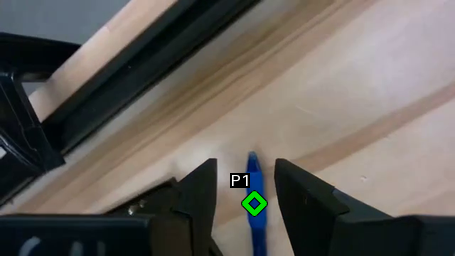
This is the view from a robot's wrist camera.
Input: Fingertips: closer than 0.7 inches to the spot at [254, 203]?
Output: No
